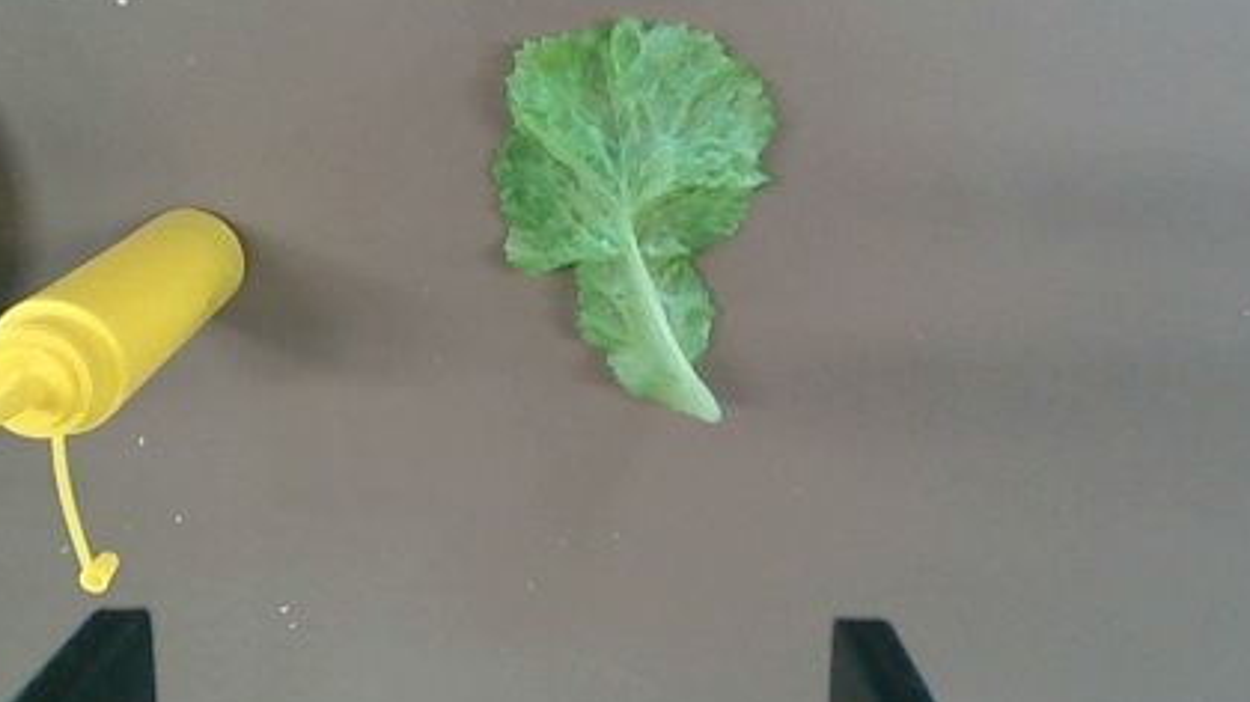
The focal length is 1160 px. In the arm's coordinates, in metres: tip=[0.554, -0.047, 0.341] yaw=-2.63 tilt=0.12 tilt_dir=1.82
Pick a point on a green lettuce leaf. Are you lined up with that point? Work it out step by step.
Green lettuce leaf: pixel (626, 168)
Spot straight below the gripper: (569, 185)
Error right in the picture ≈ 0.024 m
Error up in the picture ≈ 0.008 m
Picture right, in the arm's axes = (cos(yaw), sin(yaw)) = (cos(-2.63), sin(-2.63)) = (-0.872, -0.490)
Picture up, in the arm's axes = (-sin(yaw), cos(yaw)) = (0.490, -0.872)
Move = error right * picture right + error up * picture up = 0.024 * (-0.872, -0.490) + 0.008 * (0.490, -0.872) = (-0.017, -0.019) m
New position = tip + move = (0.554, -0.047) + (-0.017, -0.019) = (0.537, -0.066) m
Length of the move = sqrt((-0.017)^2 + (-0.019)^2) = 0.025 m
Lined up (within 0.02 m)? 0.025 >= 0.02, so no
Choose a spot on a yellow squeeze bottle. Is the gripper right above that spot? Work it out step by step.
Yellow squeeze bottle: pixel (84, 340)
Spot straight below the gripper: (569, 185)
Error right in the picture ≈ -0.153 m
Error up in the picture ≈ -0.024 m
Picture right, in the arm's axes = (cos(yaw), sin(yaw)) = (cos(-2.63), sin(-2.63)) = (-0.872, -0.490)
Picture up, in the arm's axes = (-sin(yaw), cos(yaw)) = (0.490, -0.872)
Move = error right * picture right + error up * picture up = -0.153 * (-0.872, -0.490) + (-0.024) * (0.490, -0.872) = (0.122, 0.096) m
New position = tip + move = (0.554, -0.047) + (0.122, 0.096) = (0.676, 0.049) m
Length of the move = sqrt(0.122^2 + 0.096^2) = 0.155 m
Lined up (within 0.02 m)? 0.155 >= 0.02, so no
